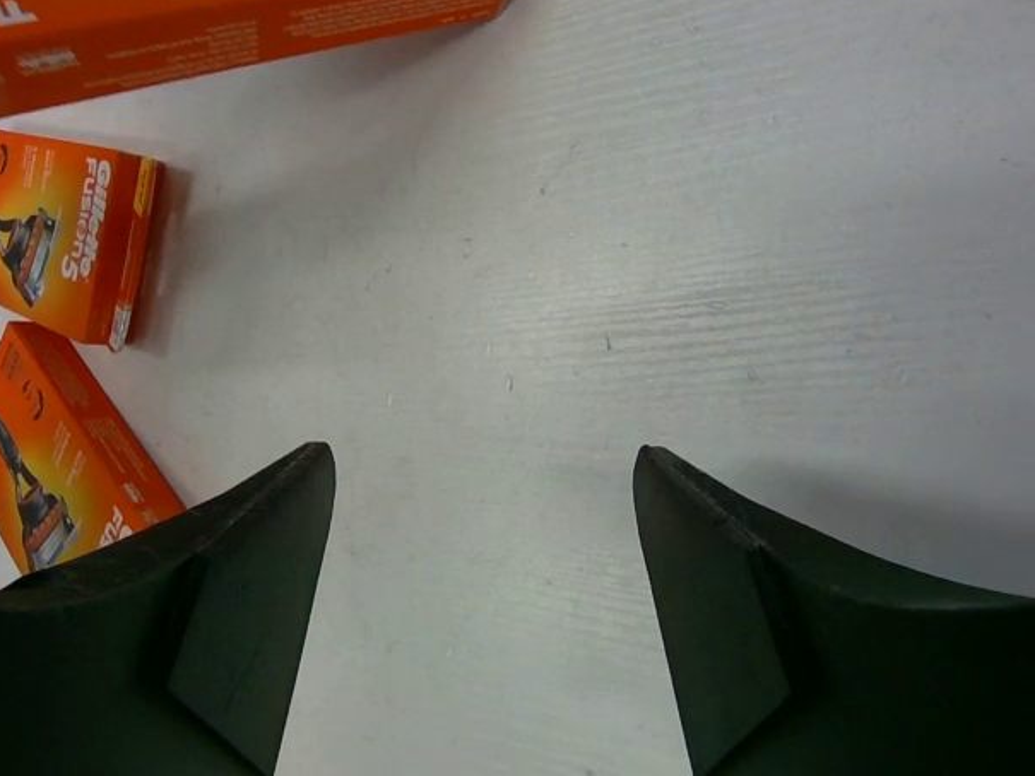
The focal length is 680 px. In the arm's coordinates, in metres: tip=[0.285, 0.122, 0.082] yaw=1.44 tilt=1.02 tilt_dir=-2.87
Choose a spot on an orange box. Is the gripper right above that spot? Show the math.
Orange box: at (48, 236)
Going straight down, the gripper lands at: (610, 427)
Error right in the image: about -0.307 m
Error up in the image: about 0.093 m
Image right, in the arm's axes = (cos(yaw), sin(yaw)) = (cos(1.44), sin(1.44)) = (0.130, 0.991)
Image up, in the arm's axes = (-sin(yaw), cos(yaw)) = (-0.991, 0.130)
Move = error right * image right + error up * image up = -0.307 * (0.130, 0.991) + 0.093 * (-0.991, 0.130) = (-0.132, -0.292) m
New position = tip + move = (0.285, 0.122) + (-0.132, -0.292) = (0.153, -0.170) m
Length of the move = sqrt((-0.132)^2 + (-0.292)^2) = 0.320 m
Lined up (within 0.02 m)? 0.320 >= 0.02, so no
